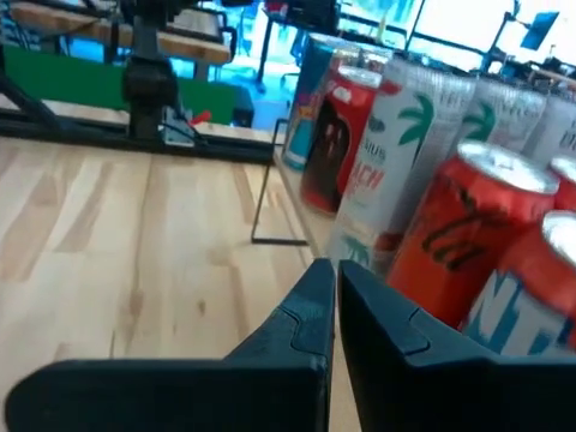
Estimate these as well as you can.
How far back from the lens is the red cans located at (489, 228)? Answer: 18.6 cm
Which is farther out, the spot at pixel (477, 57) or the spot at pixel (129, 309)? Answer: the spot at pixel (477, 57)
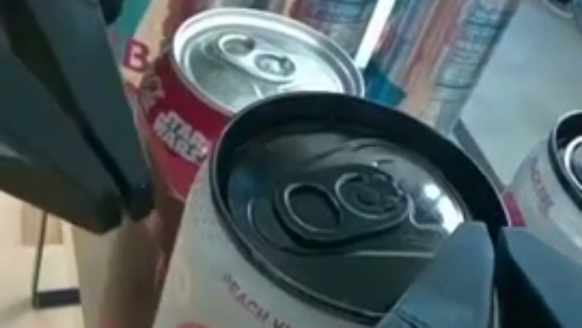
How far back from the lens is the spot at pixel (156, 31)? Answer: 25.0 cm
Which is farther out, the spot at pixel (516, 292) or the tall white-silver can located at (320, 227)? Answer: the tall white-silver can located at (320, 227)
